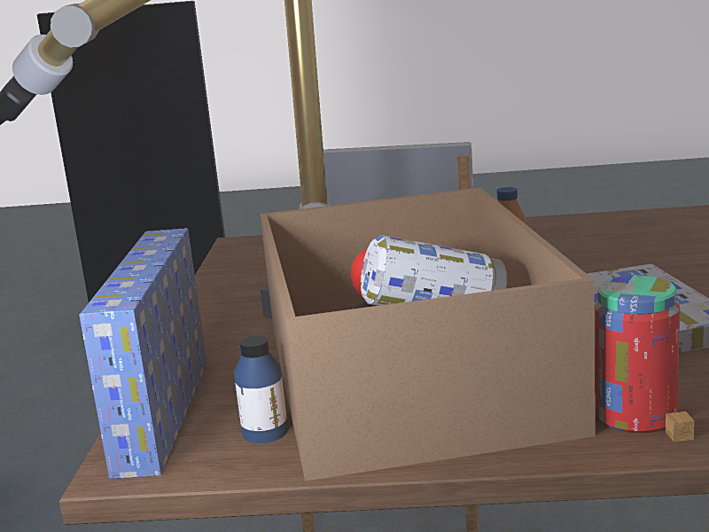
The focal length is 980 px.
depth to the box at pixel (144,352)	97.0 centimeters
the bottle at pixel (260,392) depth	102.7 centimeters
point (414,187) camera range	236.9 centimeters
farther item, point (18,523) vs the jar at pixel (636,353)	point (18,523)
3D distance between the jar at pixel (636,353) and the box at pixel (144,352)	48.7 centimeters
depth of point (300,278)	131.5 centimeters
depth margin point (454,210) over point (419,283)	27.7 centimeters
